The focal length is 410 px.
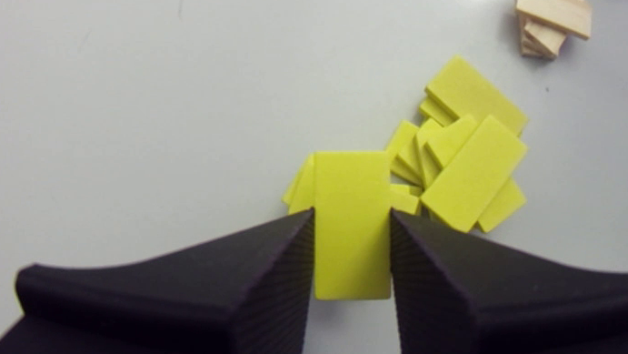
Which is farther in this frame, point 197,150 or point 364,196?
point 197,150

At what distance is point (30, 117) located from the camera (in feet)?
0.628

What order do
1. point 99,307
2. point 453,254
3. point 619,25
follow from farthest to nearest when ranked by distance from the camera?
1. point 619,25
2. point 453,254
3. point 99,307

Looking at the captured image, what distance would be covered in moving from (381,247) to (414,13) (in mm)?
111

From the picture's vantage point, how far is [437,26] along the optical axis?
0.579ft

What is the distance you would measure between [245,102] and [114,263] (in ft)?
0.326

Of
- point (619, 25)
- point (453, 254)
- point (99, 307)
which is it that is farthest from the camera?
point (619, 25)

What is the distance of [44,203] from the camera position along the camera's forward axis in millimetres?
184

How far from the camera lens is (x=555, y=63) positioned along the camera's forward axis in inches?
6.66

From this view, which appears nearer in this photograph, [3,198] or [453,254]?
[453,254]

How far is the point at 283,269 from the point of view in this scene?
3.39 inches

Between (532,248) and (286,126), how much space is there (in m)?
0.121

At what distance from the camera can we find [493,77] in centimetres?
17.1

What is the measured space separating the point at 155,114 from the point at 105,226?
0.059 m

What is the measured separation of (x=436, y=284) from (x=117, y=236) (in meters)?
0.157

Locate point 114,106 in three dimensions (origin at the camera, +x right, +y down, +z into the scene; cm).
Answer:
(-10.0, -3.2, 18.6)

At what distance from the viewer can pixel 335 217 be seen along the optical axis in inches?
5.44

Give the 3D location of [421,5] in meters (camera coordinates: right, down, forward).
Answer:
(0.050, -0.080, 0.178)

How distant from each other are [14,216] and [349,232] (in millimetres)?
185

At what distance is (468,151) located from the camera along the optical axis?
0.143 meters

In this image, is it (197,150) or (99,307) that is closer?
(99,307)

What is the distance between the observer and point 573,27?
153 millimetres

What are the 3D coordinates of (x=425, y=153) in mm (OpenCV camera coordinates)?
(42, -8, 153)
